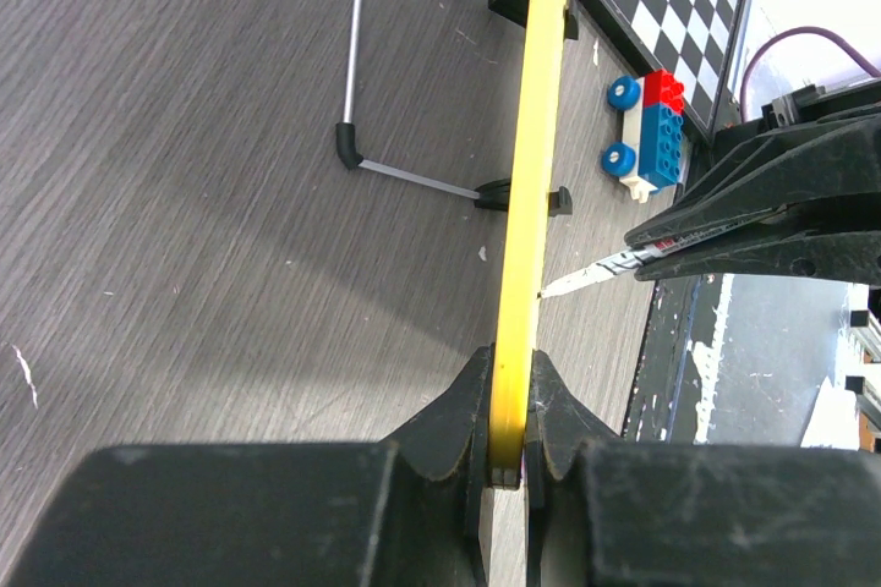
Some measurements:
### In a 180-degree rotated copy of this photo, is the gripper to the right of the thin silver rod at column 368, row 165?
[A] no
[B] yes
A

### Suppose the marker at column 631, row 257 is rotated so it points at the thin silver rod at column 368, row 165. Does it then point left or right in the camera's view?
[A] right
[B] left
B

